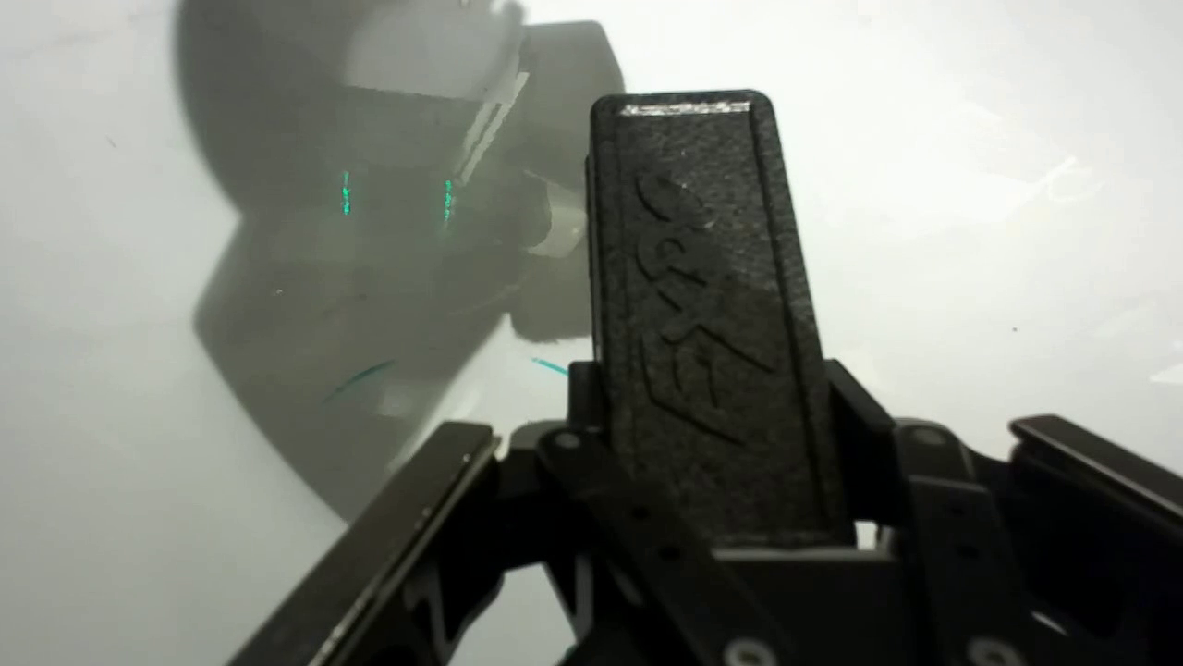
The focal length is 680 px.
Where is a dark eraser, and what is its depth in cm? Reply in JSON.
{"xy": [708, 348], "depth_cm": 14.5}
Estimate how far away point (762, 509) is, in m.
0.131
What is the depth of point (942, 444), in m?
0.121
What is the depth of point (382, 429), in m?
0.261
